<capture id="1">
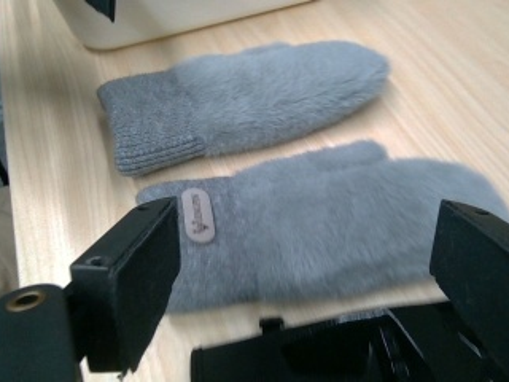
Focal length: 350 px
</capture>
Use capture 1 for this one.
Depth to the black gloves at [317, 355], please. 182 mm.
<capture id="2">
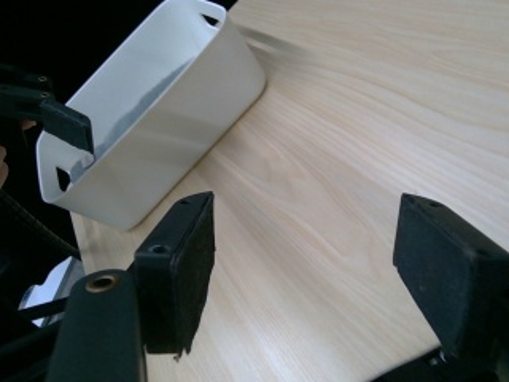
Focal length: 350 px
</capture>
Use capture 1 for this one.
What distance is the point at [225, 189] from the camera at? 213 mm.
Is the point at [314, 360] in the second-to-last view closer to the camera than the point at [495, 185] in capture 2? Yes.
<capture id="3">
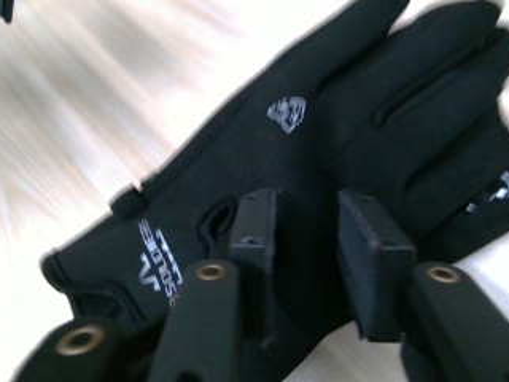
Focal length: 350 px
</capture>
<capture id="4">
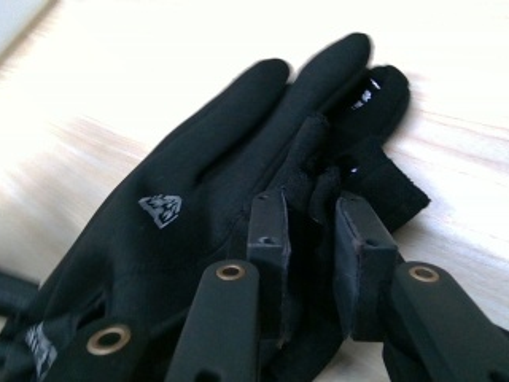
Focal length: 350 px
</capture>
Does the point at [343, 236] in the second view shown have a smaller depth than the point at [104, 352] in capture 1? No.
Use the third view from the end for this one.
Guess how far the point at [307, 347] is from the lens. 239 mm.
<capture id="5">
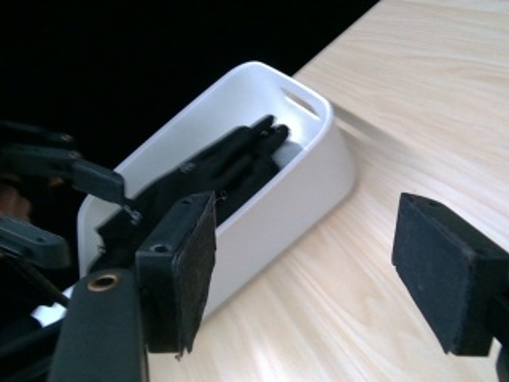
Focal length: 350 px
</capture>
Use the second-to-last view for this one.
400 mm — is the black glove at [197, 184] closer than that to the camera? Yes.
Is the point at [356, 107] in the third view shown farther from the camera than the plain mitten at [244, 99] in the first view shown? No.
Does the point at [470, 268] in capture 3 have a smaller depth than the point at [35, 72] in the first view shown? Yes.
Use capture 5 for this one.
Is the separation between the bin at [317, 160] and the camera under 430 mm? Yes.
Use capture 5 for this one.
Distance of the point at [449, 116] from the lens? 334 mm.
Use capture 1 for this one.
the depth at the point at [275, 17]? 351 mm.
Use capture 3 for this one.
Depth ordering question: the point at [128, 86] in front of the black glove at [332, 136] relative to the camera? No.
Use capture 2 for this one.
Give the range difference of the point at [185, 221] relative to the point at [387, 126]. -209 mm.
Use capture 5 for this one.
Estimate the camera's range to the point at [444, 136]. 325 mm.
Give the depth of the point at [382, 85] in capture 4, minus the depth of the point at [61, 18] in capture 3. -123 mm.
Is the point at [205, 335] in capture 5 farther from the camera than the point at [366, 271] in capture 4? Yes.
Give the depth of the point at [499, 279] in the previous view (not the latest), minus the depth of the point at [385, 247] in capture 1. -89 mm.
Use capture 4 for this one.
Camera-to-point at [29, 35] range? 355 mm.
